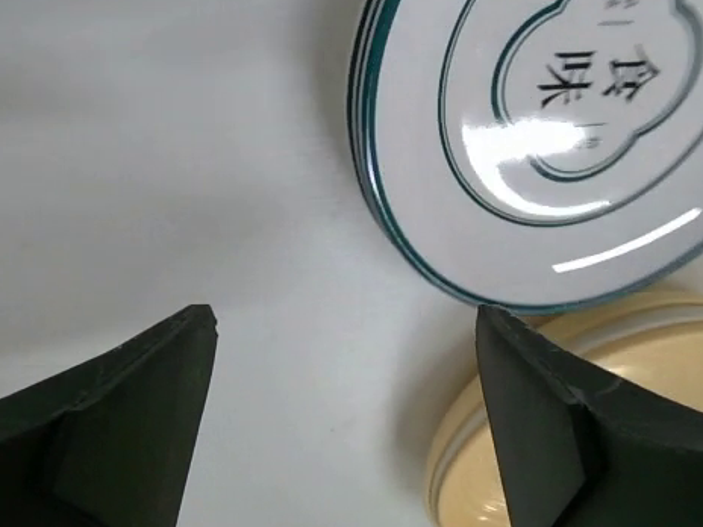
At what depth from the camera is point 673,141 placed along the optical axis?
0.218 m

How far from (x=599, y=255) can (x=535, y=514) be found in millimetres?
165

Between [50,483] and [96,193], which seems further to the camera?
[96,193]

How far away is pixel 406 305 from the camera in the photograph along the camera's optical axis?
0.797 feet

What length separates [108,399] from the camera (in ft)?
0.300

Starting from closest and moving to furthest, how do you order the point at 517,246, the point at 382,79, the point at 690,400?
1. the point at 382,79
2. the point at 517,246
3. the point at 690,400

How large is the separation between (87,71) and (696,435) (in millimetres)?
161

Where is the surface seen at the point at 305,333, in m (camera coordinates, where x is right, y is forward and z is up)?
(-0.018, 0.239, -0.028)

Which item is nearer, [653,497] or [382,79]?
[653,497]

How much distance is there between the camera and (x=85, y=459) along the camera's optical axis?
3.34 inches

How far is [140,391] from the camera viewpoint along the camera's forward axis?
104 millimetres

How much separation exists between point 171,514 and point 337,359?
0.136 m

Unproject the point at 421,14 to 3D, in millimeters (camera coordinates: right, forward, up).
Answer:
(20, 165, 70)

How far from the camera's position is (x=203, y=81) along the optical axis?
0.168 meters

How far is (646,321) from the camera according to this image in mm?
244

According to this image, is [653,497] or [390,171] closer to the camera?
[653,497]

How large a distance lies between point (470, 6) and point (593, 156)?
0.079 m

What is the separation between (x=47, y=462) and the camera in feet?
0.246

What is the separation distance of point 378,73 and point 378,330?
0.116m

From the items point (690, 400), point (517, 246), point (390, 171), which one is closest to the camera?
point (390, 171)

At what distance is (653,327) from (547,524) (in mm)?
176

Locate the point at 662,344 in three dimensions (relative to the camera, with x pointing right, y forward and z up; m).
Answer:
(0.128, 0.240, -0.033)

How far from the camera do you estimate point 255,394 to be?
0.830 ft
